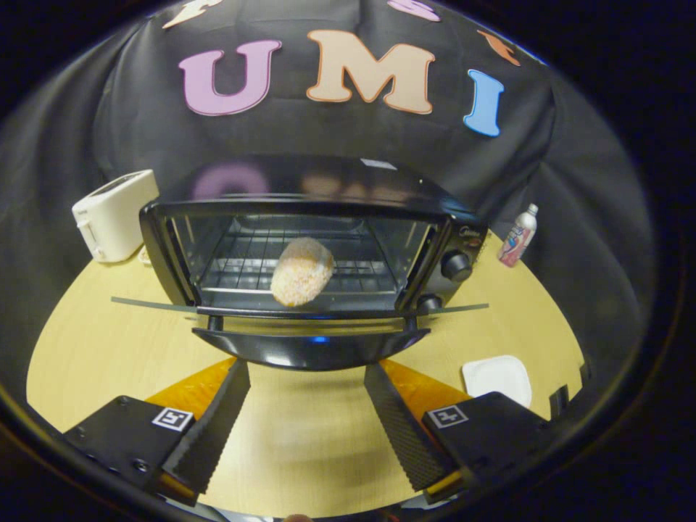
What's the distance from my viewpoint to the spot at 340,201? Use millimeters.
It's about 180 mm away.
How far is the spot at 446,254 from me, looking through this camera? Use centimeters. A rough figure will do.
22 cm or so.
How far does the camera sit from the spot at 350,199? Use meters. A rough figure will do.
Close to 0.19 m.
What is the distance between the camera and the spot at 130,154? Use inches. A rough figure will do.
Its depth is about 17 in.
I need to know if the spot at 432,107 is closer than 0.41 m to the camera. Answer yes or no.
No
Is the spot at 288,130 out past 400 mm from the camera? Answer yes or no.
Yes
